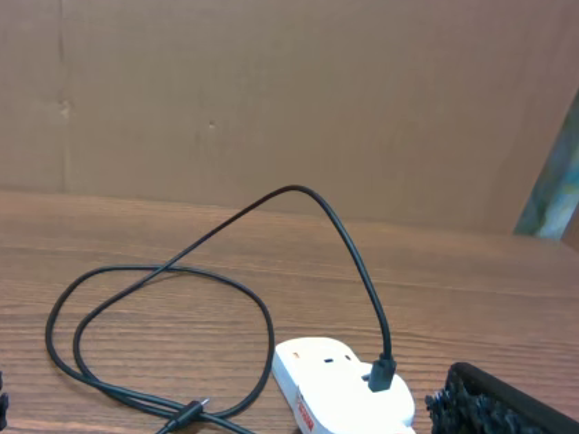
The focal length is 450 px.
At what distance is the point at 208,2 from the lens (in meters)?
0.525

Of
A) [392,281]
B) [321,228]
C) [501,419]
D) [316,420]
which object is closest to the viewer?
[501,419]

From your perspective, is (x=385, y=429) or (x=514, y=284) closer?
(x=385, y=429)

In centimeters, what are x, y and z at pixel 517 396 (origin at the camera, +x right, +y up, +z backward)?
(3.8, -3.1, -8.2)

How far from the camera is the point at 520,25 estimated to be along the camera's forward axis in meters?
0.596

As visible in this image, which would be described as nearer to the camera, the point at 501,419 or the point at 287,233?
the point at 501,419

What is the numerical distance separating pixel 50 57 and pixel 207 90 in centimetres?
19.9

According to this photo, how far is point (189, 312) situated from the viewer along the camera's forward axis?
401mm

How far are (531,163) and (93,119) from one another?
1.980 feet

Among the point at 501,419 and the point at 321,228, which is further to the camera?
the point at 321,228

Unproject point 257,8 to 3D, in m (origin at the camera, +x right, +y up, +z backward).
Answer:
(-0.040, 0.250, -0.538)

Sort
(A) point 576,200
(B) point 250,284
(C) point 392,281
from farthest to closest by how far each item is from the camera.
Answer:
(A) point 576,200 → (C) point 392,281 → (B) point 250,284

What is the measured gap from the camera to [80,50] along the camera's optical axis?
52.0 cm

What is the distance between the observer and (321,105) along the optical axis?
0.595m

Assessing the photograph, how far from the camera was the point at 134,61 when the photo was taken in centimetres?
53.6

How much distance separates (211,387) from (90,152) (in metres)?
0.385

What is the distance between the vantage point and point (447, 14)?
1.887 feet

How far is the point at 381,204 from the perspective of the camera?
2.180ft

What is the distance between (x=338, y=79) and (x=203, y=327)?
0.365 m

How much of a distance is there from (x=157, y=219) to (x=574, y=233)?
1.952ft

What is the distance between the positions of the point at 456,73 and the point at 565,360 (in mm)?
357

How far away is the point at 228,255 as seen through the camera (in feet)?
1.655

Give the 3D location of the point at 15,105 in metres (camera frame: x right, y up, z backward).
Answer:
(-0.351, 0.144, -0.532)
